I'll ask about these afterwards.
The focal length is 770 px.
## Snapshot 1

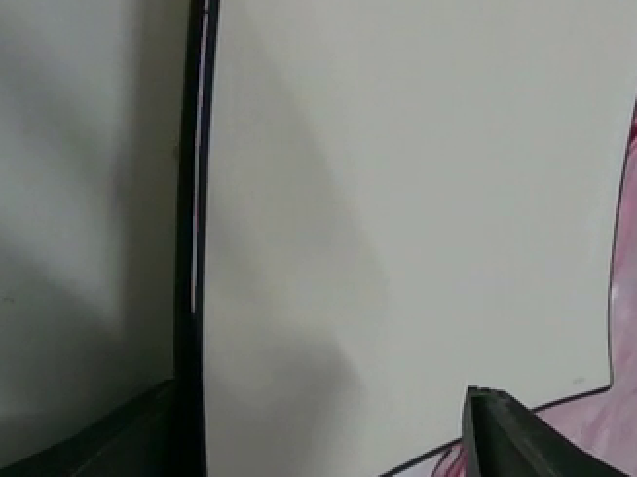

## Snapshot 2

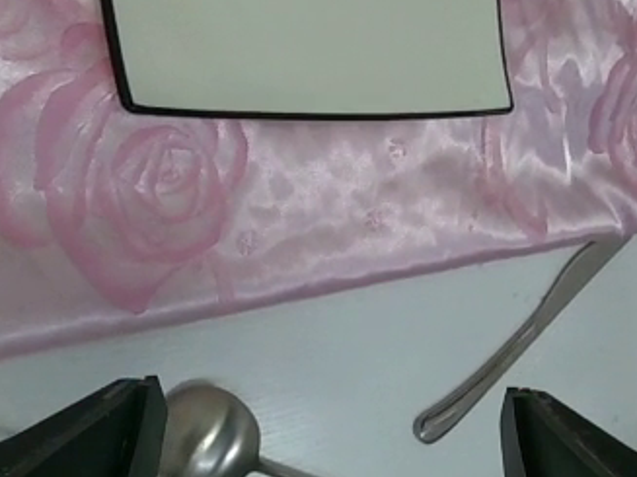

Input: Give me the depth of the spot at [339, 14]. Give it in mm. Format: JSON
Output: {"estimate_mm": 362}
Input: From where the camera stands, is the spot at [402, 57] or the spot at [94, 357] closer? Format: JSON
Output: {"estimate": "spot at [94, 357]"}
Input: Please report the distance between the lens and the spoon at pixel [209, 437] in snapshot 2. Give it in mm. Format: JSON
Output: {"estimate_mm": 339}
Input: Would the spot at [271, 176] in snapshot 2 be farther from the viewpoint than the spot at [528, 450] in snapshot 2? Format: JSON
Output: {"estimate": true}
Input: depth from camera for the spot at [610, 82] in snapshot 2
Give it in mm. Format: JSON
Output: {"estimate_mm": 490}
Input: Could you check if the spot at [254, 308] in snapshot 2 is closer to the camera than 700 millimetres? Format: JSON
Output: {"estimate": true}
